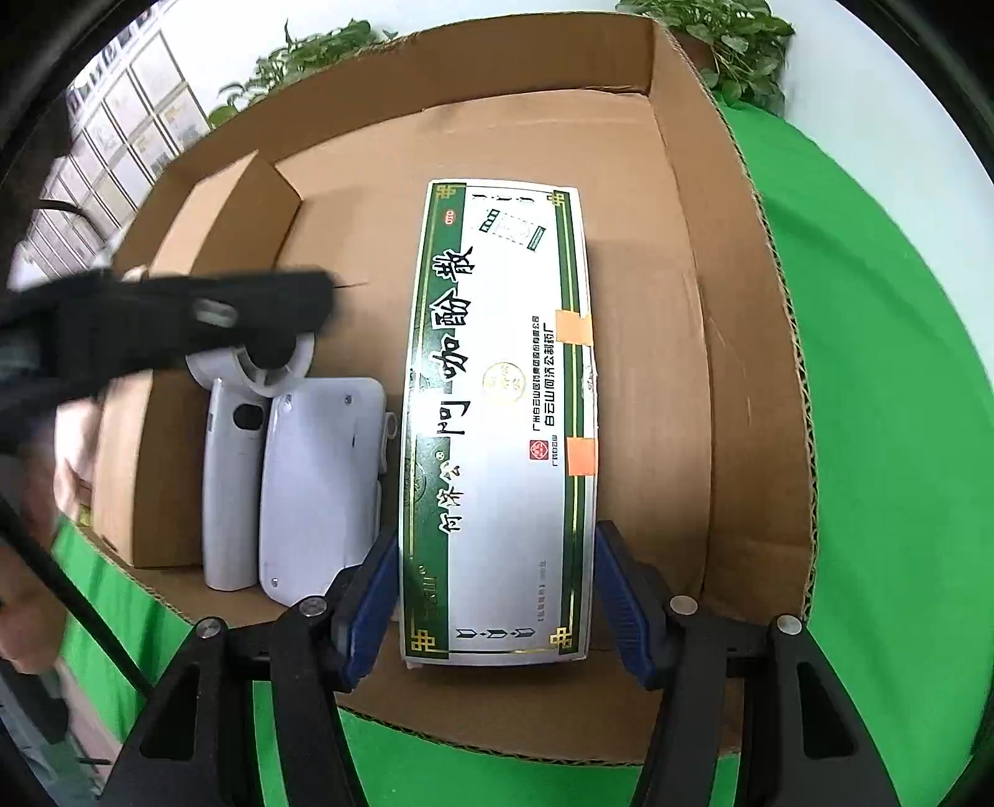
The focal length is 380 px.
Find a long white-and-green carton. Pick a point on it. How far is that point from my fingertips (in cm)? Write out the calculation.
Where the fingertips would meet: pixel (498, 534), depth ≈ 12.9 cm
Long white-and-green carton: pixel (498, 446), depth ≈ 12.9 cm
Ahead = object depth − fingertip depth = 12.9 − 12.9 = 0.0 cm
Right of the fingertips ≈ 0.0 cm
Down from the fingertips ≈ -3.1 cm
Distance = √(ahead² + right² + down²) = √(0.0² + 0.0² + (-3.1)²) = 3.1 cm
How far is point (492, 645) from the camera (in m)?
0.112
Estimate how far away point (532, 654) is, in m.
0.112
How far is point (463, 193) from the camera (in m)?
0.136
